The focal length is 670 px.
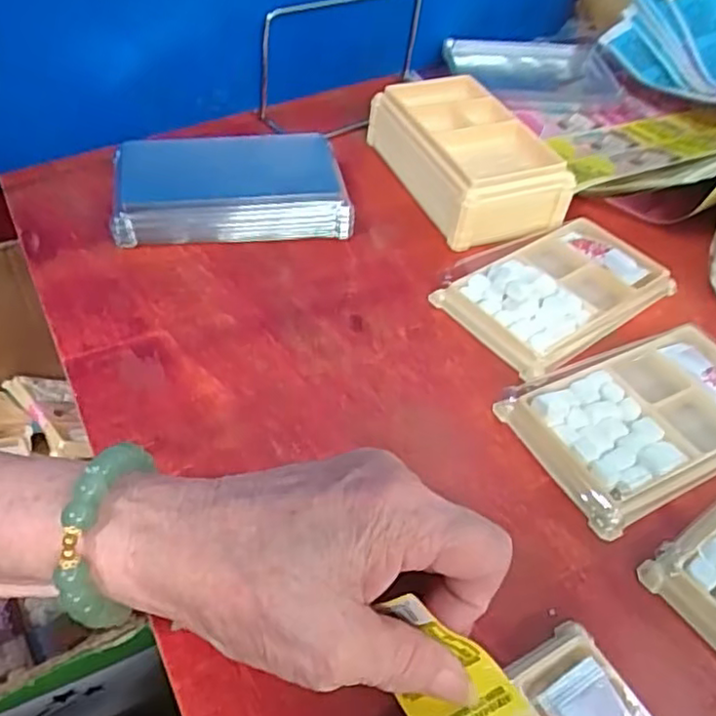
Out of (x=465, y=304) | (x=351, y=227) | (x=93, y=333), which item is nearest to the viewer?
(x=93, y=333)

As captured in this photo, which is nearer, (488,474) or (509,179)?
(488,474)

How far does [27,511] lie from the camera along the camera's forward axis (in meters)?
0.202

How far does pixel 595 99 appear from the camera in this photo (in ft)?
1.868

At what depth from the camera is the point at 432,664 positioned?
0.217 meters

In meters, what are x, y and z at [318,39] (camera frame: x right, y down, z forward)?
(-0.030, -0.244, 0.512)

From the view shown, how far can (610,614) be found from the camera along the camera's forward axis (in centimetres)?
26.6

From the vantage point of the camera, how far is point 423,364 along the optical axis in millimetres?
351

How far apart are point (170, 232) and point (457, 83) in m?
0.247

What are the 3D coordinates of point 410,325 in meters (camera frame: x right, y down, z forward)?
(0.029, -0.018, 0.371)

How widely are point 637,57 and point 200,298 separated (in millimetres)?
452

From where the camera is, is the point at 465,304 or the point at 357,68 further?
the point at 357,68

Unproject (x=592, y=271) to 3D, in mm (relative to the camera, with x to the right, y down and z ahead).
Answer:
(141, -52, 402)

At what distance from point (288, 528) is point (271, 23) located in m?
0.400

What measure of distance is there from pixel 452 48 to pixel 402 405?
0.406m

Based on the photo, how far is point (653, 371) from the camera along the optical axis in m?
0.351

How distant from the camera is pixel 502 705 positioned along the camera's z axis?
223mm

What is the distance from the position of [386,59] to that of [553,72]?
6.00 inches

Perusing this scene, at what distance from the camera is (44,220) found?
0.398 metres

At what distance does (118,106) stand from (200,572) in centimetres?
39.8

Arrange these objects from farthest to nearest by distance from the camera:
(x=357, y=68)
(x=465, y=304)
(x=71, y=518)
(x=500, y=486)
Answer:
(x=357, y=68) > (x=465, y=304) > (x=500, y=486) > (x=71, y=518)

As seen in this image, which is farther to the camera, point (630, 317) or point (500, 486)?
point (630, 317)

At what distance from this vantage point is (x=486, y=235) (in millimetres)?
424
